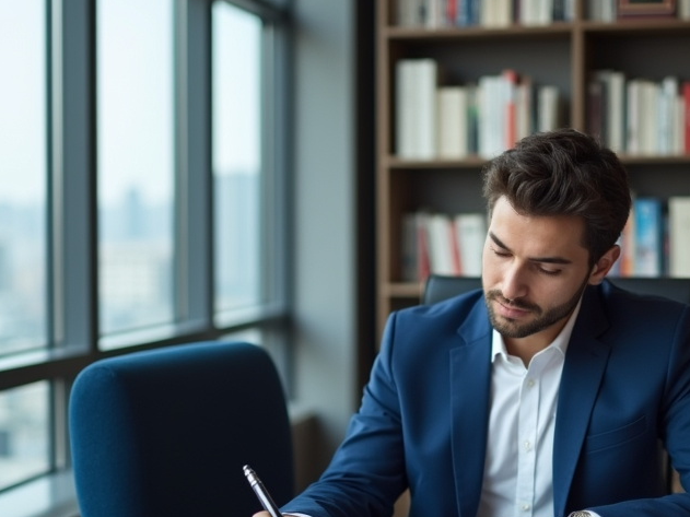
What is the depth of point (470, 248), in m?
4.336
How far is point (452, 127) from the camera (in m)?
4.293
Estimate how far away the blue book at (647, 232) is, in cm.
416.0
